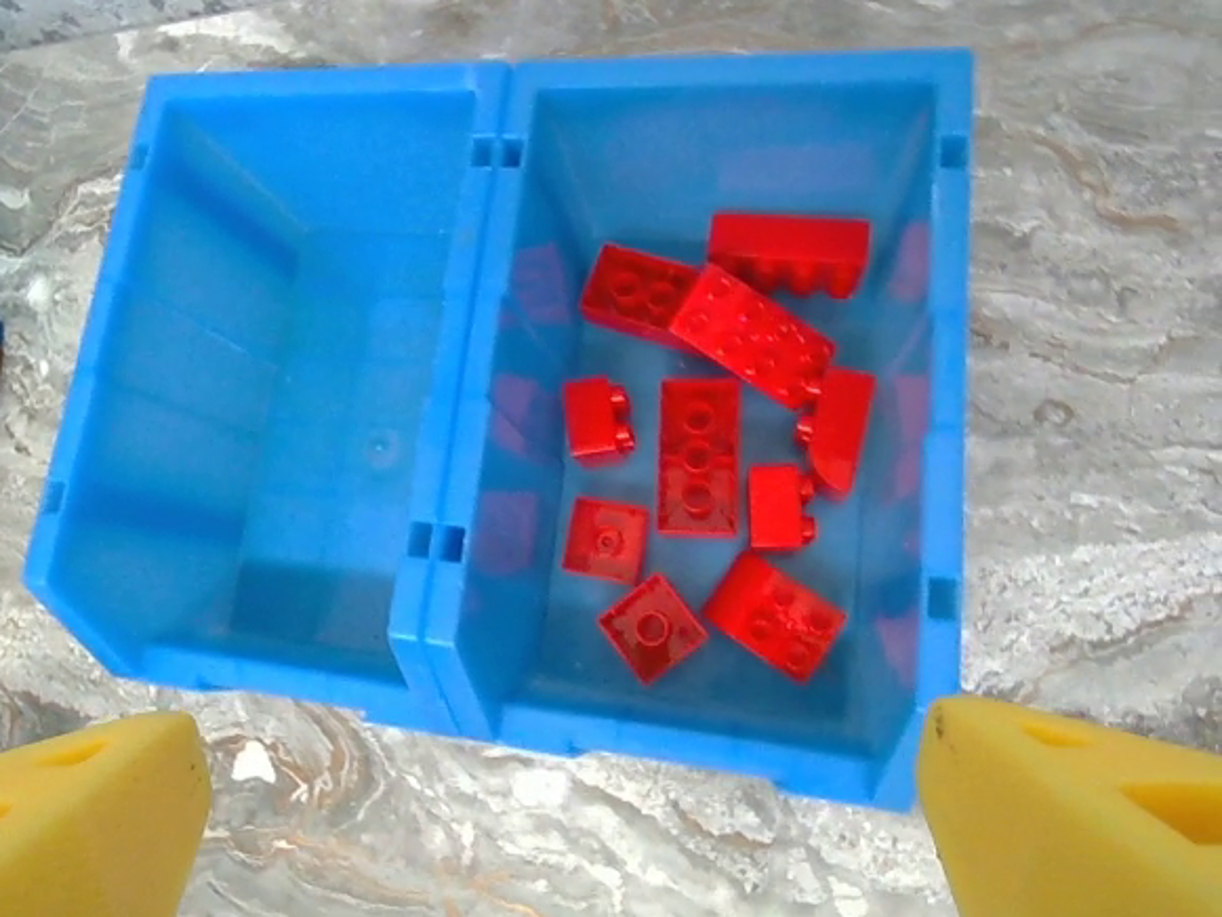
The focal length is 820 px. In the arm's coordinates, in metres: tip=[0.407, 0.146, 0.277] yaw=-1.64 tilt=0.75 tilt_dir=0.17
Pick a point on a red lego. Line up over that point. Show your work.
Red lego: pixel (655, 632)
Spot straight below the gripper: (697, 690)
Offset right in the image: about -0.015 m
Offset up in the image: about 0.023 m
Image right, in the arm's axes = (cos(yaw), sin(yaw)) = (cos(-1.64), sin(-1.64)) = (-0.069, -0.998)
Image up, in the arm's axes = (-sin(yaw), cos(yaw)) = (0.998, -0.069)
Move = offset right * image right + offset up * image up = -0.015 * (-0.069, -0.998) + 0.023 * (0.998, -0.069) = (0.024, 0.013) m
New position = tip + move = (0.407, 0.146) + (0.024, 0.013) = (0.431, 0.159) m
Distance to move = sqrt(0.024^2 + 0.013^2) = 0.027 m
Lined up to begin with (within 0.02 m)? 0.027 >= 0.02, so no
